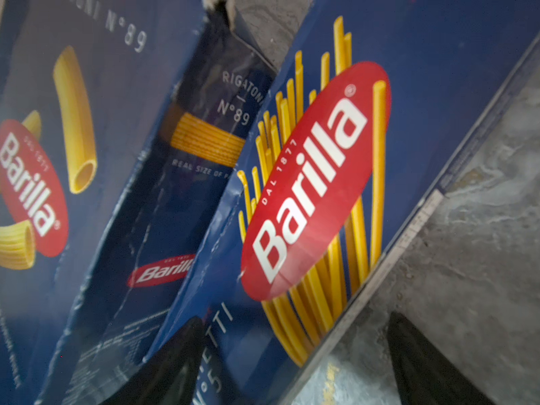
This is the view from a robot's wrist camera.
- For the fingertips to meet the spaghetti box @ 395,86, what sideways, vertical and forward/back shift is required?
- 30 mm right, 85 mm up, 8 mm forward
